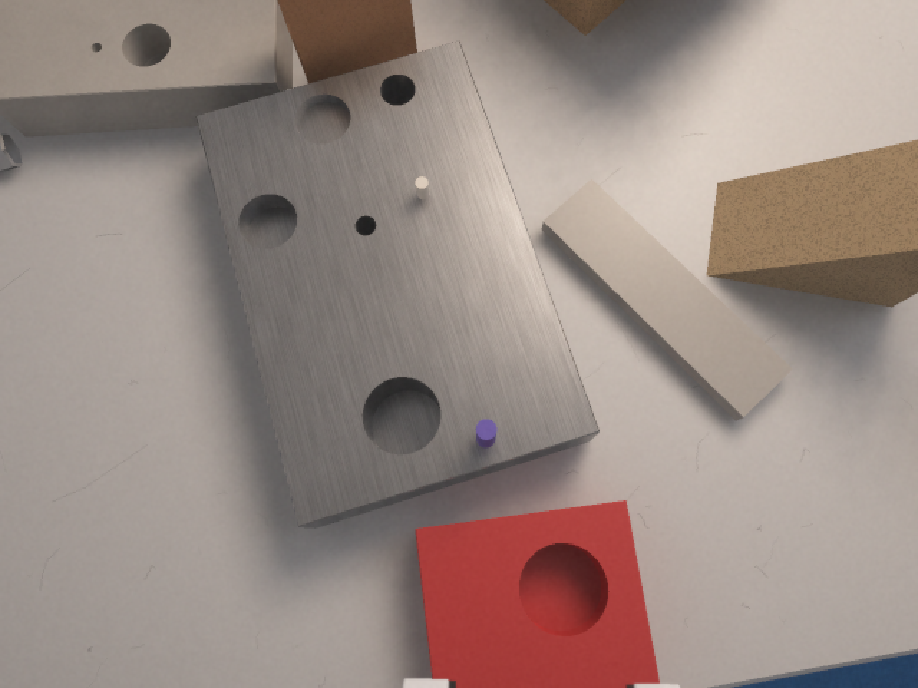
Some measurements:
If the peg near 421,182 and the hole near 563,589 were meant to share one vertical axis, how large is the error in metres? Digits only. 0.167
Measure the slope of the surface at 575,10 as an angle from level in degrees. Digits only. 90
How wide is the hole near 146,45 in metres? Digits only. 0.022
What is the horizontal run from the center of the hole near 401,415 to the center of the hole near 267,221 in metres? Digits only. 0.100
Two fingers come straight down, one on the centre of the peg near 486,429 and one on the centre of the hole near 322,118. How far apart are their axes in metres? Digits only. 0.155
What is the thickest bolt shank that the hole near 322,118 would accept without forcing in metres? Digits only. 0.024
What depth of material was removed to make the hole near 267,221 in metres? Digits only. 0.013
